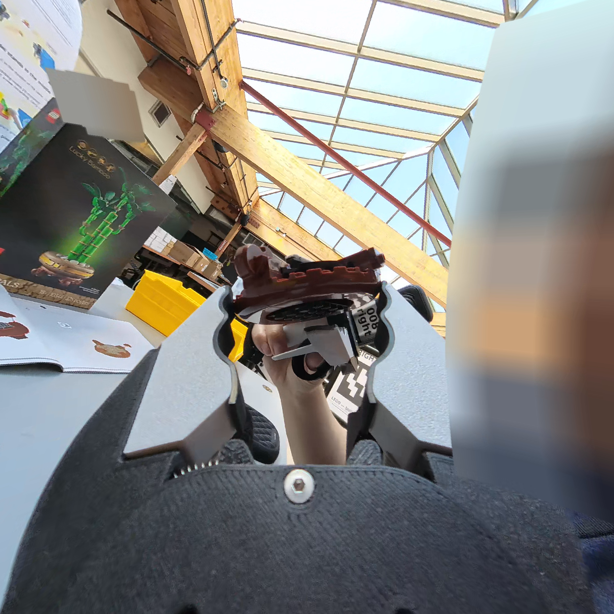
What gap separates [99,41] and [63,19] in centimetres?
515.4

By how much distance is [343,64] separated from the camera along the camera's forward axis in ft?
14.285

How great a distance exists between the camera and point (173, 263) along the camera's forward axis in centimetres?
403.8

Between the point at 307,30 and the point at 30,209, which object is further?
the point at 307,30

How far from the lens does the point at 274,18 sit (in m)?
3.793

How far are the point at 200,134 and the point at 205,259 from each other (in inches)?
83.78

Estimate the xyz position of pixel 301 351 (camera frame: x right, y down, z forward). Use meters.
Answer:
(-0.004, 0.032, 0.185)

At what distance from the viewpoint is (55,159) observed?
33.4 centimetres

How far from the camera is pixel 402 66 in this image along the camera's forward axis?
4339 millimetres

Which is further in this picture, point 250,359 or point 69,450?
point 250,359

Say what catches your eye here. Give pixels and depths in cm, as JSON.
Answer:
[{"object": "flat brown lego assembly", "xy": [309, 282], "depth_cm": 10.6}, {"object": "open instruction booklet", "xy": [66, 338], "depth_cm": 35.6}, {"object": "yellow bin", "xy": [163, 299], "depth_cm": 61.0}]

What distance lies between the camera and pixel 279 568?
4.1cm

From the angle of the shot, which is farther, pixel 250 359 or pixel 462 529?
pixel 250 359

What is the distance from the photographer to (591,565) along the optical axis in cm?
18.1

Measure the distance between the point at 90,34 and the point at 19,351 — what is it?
17.985 ft

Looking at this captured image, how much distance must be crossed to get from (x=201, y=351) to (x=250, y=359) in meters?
1.811

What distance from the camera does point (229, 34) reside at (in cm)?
358.8

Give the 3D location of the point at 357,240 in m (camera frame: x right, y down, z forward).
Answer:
(0.948, -1.235, 4.816)
